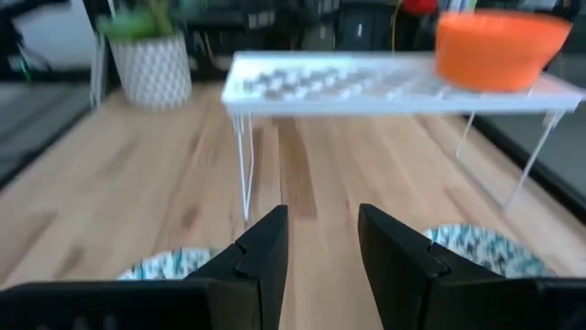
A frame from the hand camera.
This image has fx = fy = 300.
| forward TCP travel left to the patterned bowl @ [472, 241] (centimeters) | 13 |
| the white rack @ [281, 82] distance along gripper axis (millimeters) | 234 |
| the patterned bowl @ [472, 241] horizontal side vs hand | right |
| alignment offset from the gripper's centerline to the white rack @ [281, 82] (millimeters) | left 28; up 27 |
